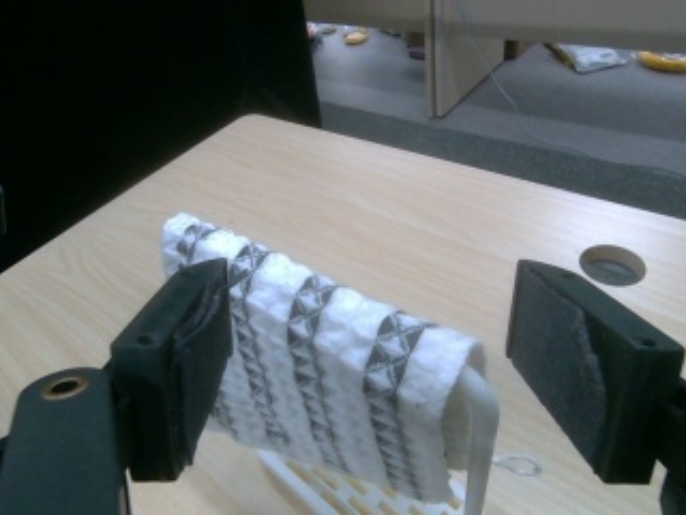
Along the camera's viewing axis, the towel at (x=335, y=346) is 149 mm out.
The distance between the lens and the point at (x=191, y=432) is 76 mm.
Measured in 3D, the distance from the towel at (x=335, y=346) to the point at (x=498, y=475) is 204 mm.
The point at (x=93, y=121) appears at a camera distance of 1079 mm.
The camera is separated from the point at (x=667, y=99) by 1666 mm.
